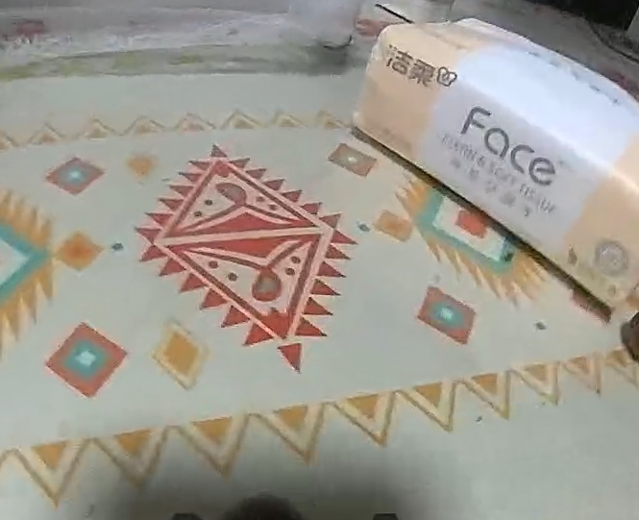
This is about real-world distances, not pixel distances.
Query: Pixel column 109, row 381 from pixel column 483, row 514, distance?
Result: 10.6 centimeters.
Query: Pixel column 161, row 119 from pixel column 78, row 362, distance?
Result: 13.5 centimeters.
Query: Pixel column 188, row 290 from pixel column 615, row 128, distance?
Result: 16.4 centimeters.
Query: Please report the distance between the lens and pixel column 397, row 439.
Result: 15.3 centimeters.
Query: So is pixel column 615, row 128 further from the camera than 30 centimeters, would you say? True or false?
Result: False.
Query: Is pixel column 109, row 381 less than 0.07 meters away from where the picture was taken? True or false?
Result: False.
